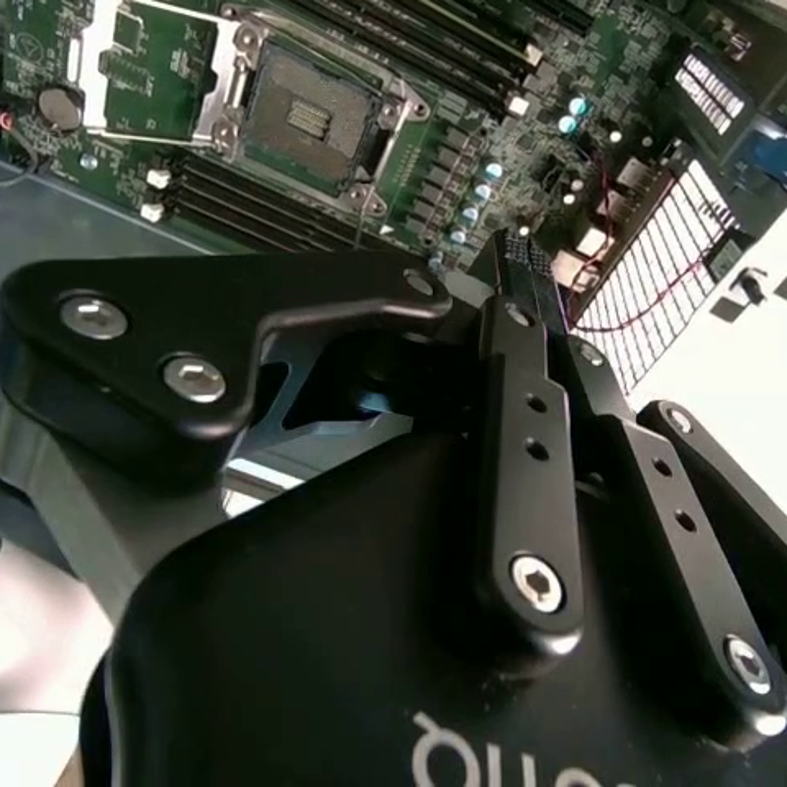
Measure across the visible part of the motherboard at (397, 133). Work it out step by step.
Real span ≈ 32.0 cm
Endpoints: (18, 133), (646, 133)
Apparent span = 646 - 18 = 628 px
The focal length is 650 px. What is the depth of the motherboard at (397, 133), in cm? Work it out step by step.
Depth = focal length × real span / apparent span = 650 × 32.0 / 628 = 33.1 cm
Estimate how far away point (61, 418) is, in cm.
7.3
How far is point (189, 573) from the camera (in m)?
0.06
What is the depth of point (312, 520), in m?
0.07
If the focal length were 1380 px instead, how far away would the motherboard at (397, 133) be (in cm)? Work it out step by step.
Depth = focal length × real span / apparent span = 1380 × 32.0 / 628 = 70.3 cm
